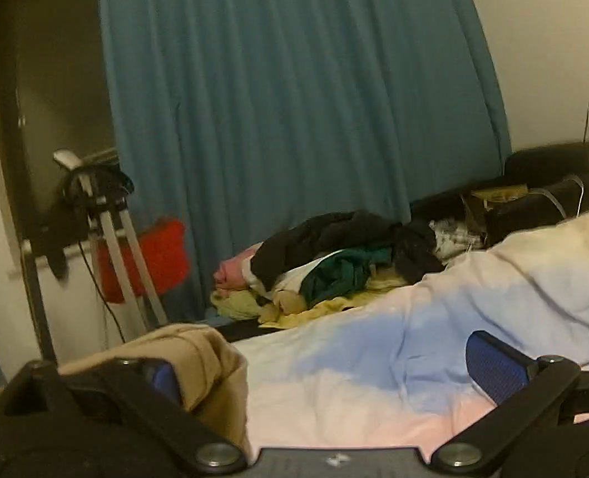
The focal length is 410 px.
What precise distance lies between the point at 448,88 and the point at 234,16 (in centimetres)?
100.3

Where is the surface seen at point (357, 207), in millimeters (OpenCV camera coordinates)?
(258, -130, 1686)

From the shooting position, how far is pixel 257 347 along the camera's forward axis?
23.49 inches

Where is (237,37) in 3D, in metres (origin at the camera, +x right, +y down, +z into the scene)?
(-0.244, -0.807, 1.516)

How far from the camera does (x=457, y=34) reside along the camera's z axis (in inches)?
66.66

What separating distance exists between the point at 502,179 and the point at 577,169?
1.434ft

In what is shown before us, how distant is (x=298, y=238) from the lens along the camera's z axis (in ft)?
4.115

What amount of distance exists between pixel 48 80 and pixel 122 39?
0.501m

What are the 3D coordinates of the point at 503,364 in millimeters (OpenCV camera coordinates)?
(57, 35, 101)

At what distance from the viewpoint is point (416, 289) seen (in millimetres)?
636

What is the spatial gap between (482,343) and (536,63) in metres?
1.852

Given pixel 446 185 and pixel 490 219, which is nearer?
pixel 490 219

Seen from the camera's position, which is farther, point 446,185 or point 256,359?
point 446,185

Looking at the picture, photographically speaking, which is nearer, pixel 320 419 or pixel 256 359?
pixel 320 419

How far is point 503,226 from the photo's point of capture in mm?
1095

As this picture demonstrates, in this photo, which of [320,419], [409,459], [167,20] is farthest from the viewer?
[167,20]

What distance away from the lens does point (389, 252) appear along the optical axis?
1287 mm

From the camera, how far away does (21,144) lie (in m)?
1.565

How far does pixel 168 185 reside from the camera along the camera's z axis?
151.8 cm

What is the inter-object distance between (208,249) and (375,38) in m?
1.141

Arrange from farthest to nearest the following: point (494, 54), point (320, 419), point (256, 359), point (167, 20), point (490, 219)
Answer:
point (494, 54), point (167, 20), point (490, 219), point (256, 359), point (320, 419)

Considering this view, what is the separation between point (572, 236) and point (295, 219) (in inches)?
45.29

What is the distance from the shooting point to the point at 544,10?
1283 millimetres
